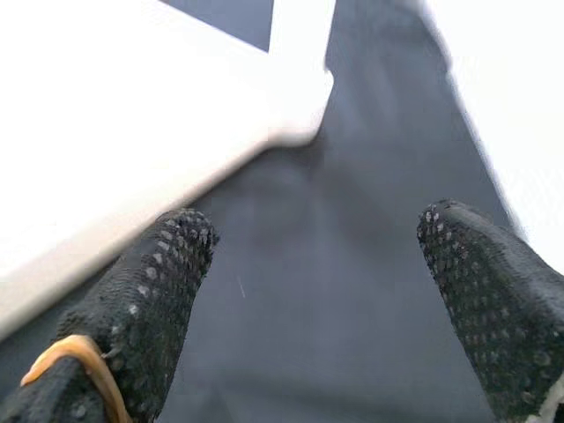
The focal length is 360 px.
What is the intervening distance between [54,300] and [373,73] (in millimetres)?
303

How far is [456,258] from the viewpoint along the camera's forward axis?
8.1cm

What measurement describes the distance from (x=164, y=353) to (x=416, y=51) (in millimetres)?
399

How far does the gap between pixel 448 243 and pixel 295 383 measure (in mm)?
95

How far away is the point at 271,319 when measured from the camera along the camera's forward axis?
6.36 inches

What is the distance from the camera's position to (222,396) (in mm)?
140

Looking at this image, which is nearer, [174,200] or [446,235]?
[446,235]

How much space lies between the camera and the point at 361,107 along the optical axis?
0.289 meters

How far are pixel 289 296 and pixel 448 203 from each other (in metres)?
0.101

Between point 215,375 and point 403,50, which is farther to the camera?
point 403,50

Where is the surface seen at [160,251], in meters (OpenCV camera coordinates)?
(-0.025, 0.009, 0.073)

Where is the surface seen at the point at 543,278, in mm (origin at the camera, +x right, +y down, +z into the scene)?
(46, 12, 62)

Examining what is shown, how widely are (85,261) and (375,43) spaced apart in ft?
1.137

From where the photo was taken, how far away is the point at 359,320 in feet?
0.538

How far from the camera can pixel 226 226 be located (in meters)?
0.196

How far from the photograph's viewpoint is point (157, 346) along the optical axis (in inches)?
2.55

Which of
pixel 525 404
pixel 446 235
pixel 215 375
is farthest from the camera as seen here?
pixel 215 375

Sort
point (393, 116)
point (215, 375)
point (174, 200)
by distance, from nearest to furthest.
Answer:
point (215, 375), point (174, 200), point (393, 116)

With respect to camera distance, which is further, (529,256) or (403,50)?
(403,50)

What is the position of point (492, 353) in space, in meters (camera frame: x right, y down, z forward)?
(0.040, 0.028, 0.068)

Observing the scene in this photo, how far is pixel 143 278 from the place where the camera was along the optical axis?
0.217ft

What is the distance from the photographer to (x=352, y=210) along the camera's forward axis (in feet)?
0.707

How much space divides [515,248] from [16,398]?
88 millimetres
